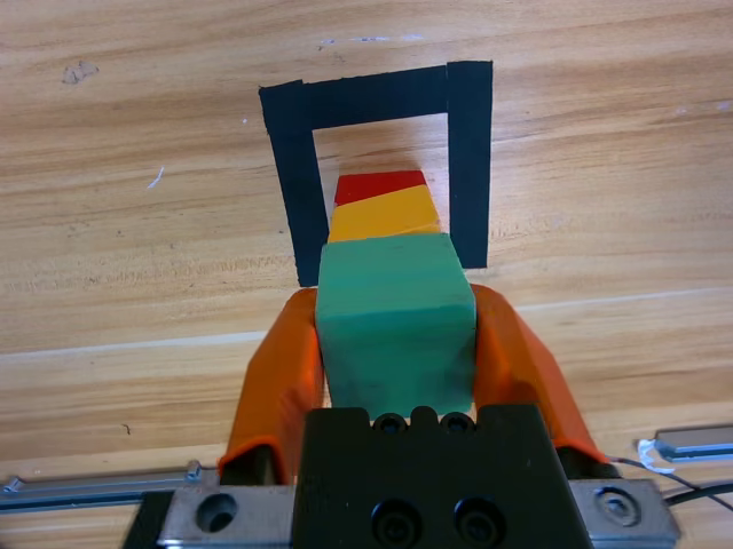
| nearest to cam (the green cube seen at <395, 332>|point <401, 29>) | green cube seen at <395, 332> |
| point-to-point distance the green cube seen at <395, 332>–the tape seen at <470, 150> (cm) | 13.0 |
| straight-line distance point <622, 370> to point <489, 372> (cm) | 22.0 |
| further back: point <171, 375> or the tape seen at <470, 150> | point <171, 375> |
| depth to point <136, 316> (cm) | 25.8 |
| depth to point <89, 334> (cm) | 26.4 |
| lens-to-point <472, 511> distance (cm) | 6.4 |
